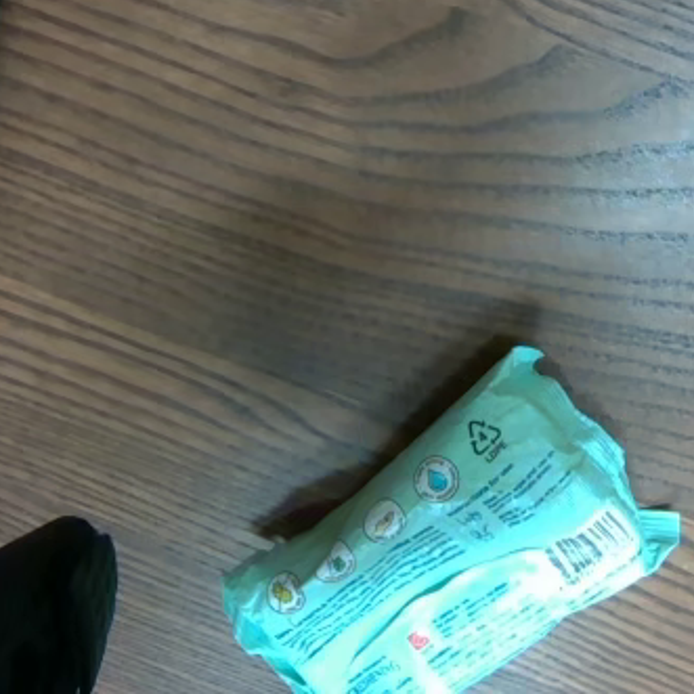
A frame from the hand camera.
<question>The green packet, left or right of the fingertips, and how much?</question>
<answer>Right by 1.9 cm.</answer>
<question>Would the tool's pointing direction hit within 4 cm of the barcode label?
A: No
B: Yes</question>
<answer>A</answer>
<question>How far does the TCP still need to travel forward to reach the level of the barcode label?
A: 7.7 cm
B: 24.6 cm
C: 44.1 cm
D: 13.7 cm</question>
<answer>A</answer>
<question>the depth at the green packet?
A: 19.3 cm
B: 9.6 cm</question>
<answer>A</answer>
